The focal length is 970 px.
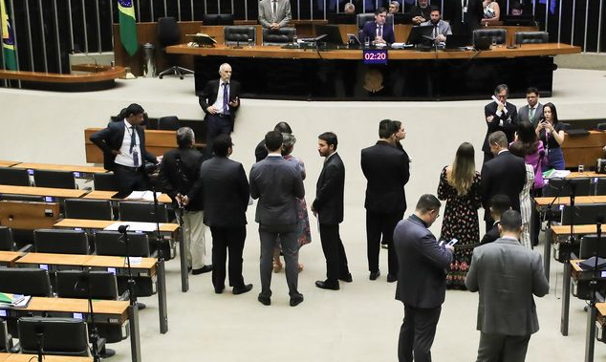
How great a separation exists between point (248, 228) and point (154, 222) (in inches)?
100

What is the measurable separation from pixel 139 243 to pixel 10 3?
32.6 ft

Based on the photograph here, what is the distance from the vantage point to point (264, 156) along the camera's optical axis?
938 cm

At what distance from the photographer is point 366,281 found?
30.6ft

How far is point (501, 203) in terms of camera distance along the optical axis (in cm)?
649

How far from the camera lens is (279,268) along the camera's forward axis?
9.68m

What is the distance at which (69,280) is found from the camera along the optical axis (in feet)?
24.5

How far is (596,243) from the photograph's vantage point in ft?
24.3

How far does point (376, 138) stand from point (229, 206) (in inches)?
182

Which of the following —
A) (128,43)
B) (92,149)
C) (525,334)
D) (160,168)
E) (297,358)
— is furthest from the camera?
(128,43)

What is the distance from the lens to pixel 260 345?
780 cm

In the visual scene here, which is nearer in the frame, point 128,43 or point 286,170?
point 286,170

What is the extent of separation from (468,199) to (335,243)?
1395mm

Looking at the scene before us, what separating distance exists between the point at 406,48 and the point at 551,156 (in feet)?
11.7

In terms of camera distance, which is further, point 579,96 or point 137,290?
point 579,96

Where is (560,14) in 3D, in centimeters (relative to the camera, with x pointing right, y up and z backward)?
(489, 317, -1818)

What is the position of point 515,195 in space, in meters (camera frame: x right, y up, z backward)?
(1.87, -0.12, -8.42)

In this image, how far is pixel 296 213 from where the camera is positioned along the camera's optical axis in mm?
8389

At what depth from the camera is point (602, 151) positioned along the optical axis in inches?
485

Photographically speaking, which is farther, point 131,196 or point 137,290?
point 131,196

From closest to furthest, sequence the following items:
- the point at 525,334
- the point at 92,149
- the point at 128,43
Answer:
the point at 525,334, the point at 92,149, the point at 128,43

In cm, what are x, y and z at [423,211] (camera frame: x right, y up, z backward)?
(79, -20, -631)

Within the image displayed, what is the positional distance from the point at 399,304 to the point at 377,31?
6560 mm
